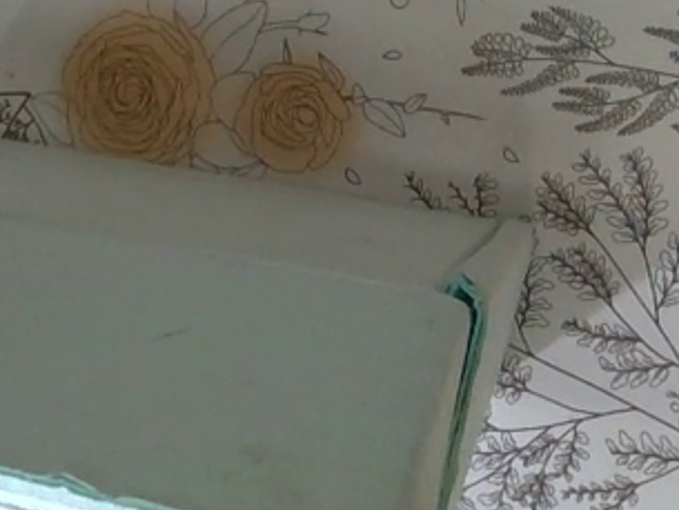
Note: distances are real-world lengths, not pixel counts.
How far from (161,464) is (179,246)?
39 mm

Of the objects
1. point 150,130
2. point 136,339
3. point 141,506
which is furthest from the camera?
point 150,130

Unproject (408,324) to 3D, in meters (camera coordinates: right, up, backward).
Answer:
(0.008, -0.008, -0.098)

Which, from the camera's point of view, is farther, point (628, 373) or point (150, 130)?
point (150, 130)

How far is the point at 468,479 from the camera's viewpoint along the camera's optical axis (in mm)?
212

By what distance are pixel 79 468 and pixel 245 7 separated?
153 millimetres

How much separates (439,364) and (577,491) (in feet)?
0.43

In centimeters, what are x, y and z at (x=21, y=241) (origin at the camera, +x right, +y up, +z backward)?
(-4.0, 0.2, -11.2)

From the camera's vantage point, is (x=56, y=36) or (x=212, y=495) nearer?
(x=212, y=495)

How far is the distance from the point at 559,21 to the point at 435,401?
0.430 feet

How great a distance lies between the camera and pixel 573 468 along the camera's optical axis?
0.672 ft

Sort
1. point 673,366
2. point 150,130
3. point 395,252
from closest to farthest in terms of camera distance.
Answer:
point 395,252 < point 673,366 < point 150,130

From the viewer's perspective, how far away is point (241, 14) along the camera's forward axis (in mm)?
210

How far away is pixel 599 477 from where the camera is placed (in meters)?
0.20

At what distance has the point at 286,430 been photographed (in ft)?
0.27

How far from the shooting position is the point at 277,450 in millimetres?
80

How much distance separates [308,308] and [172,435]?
2.5 cm

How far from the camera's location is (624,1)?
188 millimetres

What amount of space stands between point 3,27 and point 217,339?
0.17m

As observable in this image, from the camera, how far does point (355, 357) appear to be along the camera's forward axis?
0.303ft

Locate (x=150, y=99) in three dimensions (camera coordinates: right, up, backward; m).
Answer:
(-0.047, 0.039, -0.219)

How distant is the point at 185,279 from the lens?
0.343 feet

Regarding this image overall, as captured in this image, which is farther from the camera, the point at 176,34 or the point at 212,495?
the point at 176,34
